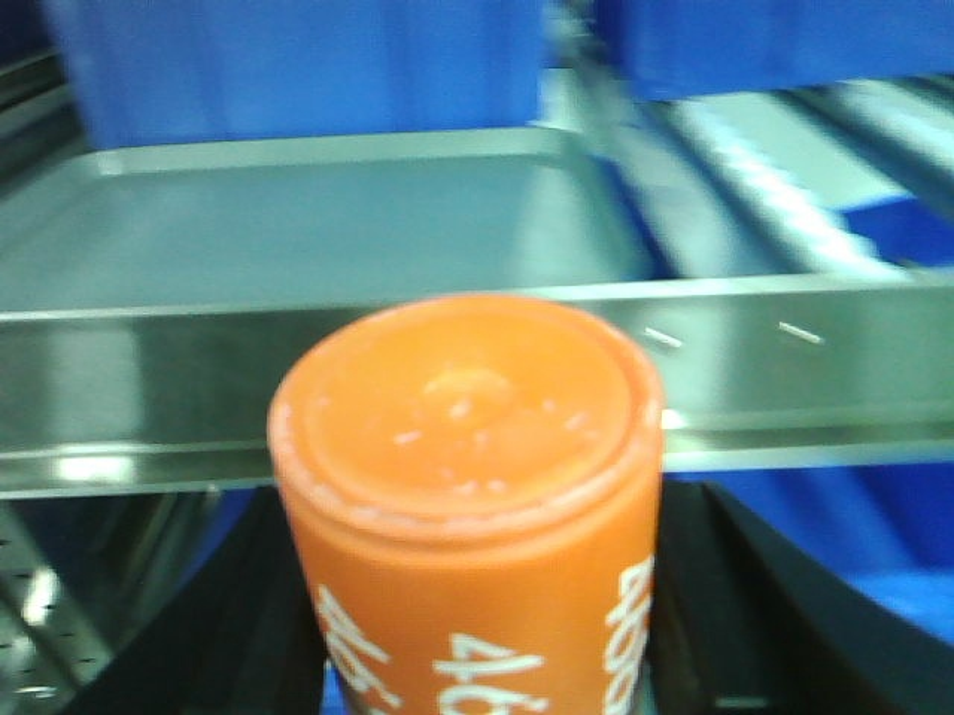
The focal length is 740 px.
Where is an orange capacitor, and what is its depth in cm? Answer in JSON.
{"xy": [465, 493], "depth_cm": 7.3}
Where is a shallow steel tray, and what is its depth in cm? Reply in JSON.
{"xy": [330, 224], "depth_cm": 43.6}
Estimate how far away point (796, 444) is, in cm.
34.5
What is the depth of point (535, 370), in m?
0.089
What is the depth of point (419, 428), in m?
0.082
